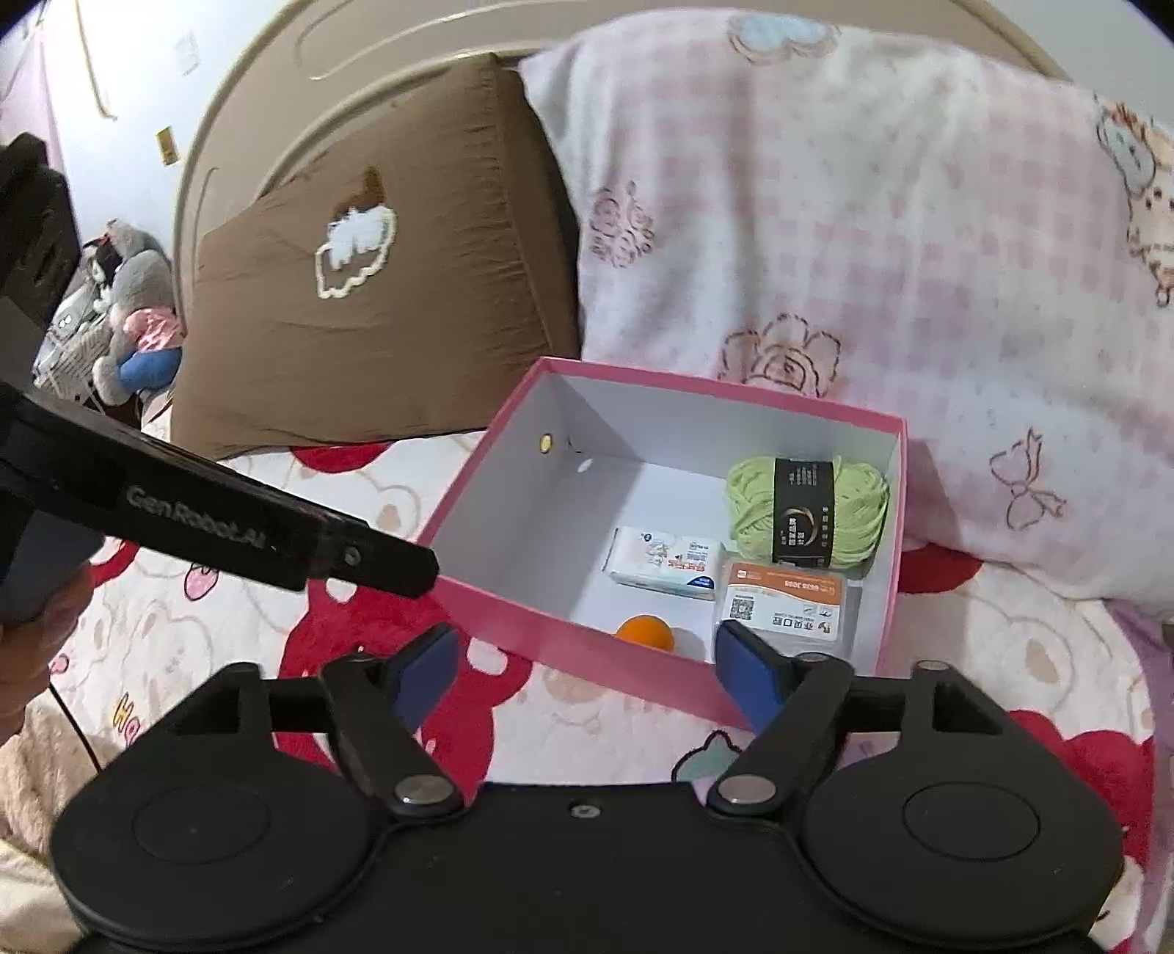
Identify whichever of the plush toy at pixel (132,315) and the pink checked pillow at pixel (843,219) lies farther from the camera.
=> plush toy
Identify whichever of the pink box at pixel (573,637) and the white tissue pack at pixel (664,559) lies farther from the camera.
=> white tissue pack
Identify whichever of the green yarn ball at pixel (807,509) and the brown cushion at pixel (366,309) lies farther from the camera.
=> brown cushion
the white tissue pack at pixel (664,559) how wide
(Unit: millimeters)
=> 43
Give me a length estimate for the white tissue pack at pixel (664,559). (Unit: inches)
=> 3.2
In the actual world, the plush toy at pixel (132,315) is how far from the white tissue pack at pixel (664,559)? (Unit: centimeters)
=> 125.3
